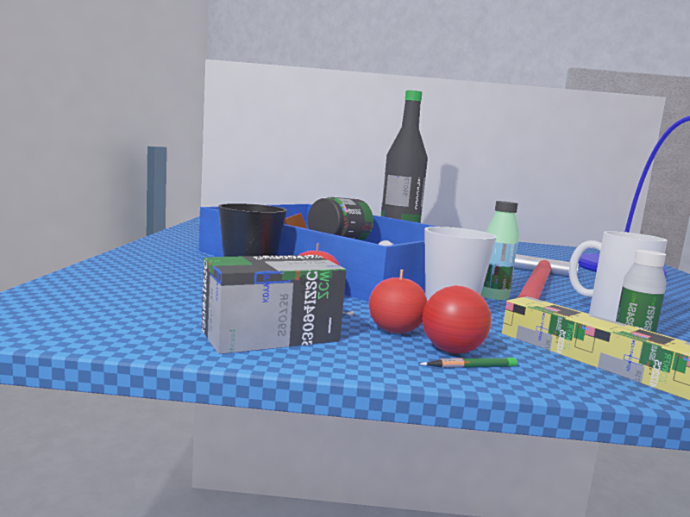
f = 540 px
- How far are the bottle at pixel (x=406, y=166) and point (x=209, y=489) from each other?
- Approximately 110.2 cm.
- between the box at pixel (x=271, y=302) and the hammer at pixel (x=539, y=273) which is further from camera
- The hammer.
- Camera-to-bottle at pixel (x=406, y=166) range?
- Approximately 95.9 cm.
